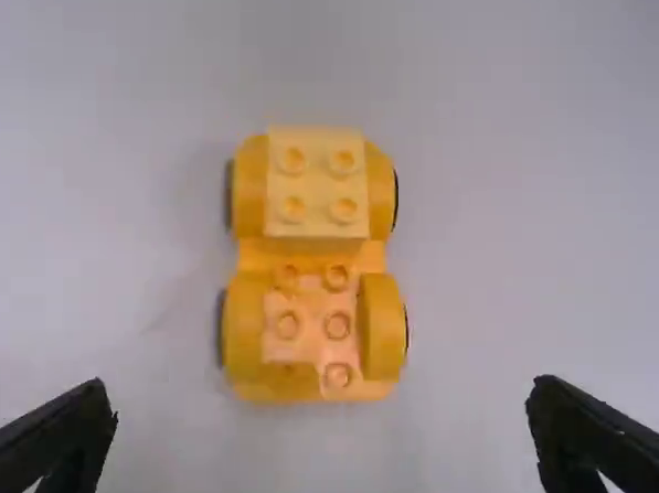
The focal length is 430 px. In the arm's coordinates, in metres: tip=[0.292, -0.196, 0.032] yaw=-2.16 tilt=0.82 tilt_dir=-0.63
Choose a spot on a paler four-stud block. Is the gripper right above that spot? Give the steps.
Paler four-stud block: pixel (316, 188)
Spot straight below the gripper: (315, 404)
Offset right in the image ≈ 0.000 m
Offset up in the image ≈ 0.068 m
Image right, in the arm's axes = (cos(yaw), sin(yaw)) = (cos(-2.16), sin(-2.16)) = (-0.556, -0.831)
Image up, in the arm's axes = (-sin(yaw), cos(yaw)) = (0.831, -0.556)
Move = offset right × image right + offset up × image up = 0.000 × (-0.556, -0.831) + 0.068 × (0.831, -0.556) = (0.057, -0.038) m
Goal = tip + move = (0.292, -0.196) + (0.057, -0.038) = (0.349, -0.234) m
Distance to move = √(0.057² + (-0.038)²) = 0.069 m
Lined up (within 0.02 m)? 0.069 ≥ 0.02, so no
